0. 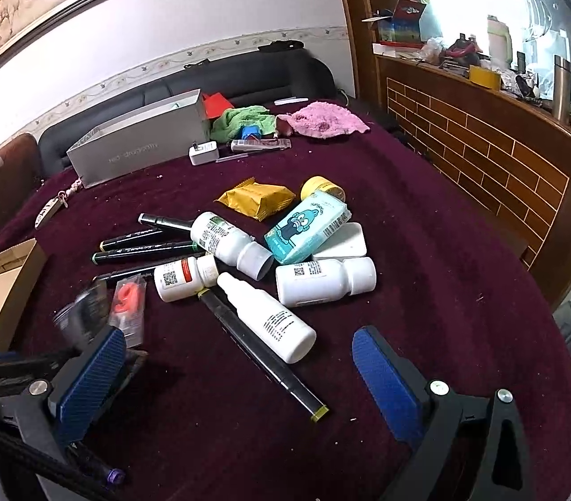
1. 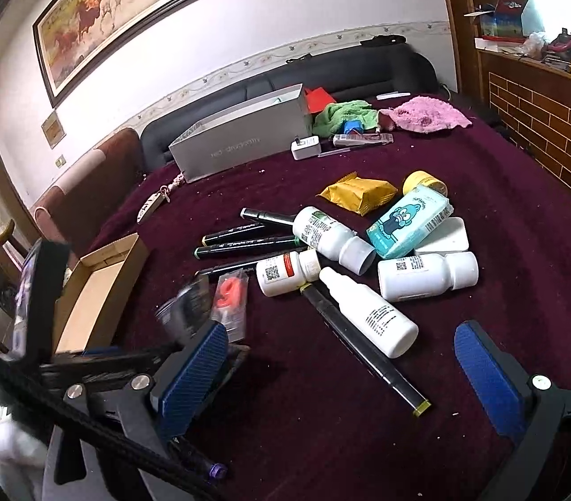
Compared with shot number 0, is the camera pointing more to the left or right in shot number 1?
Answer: left
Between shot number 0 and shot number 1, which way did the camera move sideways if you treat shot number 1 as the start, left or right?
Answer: right
